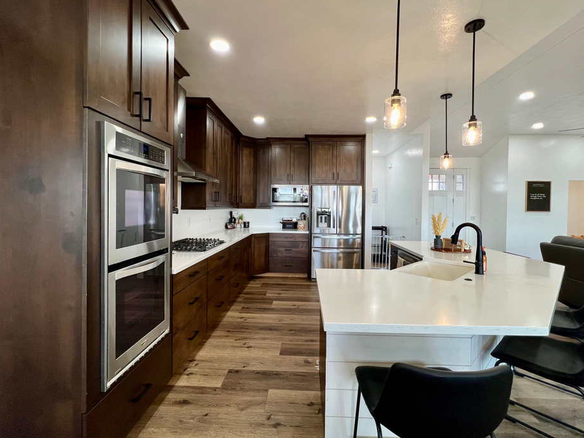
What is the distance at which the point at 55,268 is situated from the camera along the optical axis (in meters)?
1.12

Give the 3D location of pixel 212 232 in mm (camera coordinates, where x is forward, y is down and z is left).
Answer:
(4354, 213, 1289)

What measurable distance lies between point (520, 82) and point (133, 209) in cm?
458

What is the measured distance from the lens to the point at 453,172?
270 inches

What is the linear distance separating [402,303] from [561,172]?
6782 millimetres

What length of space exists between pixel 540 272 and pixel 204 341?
2835 mm

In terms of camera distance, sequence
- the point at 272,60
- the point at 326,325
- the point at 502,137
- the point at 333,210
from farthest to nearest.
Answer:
1. the point at 502,137
2. the point at 333,210
3. the point at 272,60
4. the point at 326,325

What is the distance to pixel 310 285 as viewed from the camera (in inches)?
177

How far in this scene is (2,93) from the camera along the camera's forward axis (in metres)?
1.08

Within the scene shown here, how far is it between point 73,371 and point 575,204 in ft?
34.0

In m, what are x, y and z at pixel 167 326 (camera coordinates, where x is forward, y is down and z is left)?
(1.82, 0.72, 0.83)

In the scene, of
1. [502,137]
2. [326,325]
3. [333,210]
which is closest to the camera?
[326,325]

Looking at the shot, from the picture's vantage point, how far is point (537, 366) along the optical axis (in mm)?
1259

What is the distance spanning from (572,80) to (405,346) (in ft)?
13.9

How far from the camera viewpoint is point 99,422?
1.24 metres

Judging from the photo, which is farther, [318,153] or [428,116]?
[318,153]

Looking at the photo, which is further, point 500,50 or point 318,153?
point 318,153

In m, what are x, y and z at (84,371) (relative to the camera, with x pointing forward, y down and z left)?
(1.15, 0.63, 0.86)

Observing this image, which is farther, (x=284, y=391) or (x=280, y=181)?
(x=280, y=181)

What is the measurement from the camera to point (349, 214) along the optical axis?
4.65 meters

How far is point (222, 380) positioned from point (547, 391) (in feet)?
7.76

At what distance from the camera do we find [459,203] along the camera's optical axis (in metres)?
6.83

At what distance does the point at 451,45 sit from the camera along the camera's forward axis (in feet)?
6.52
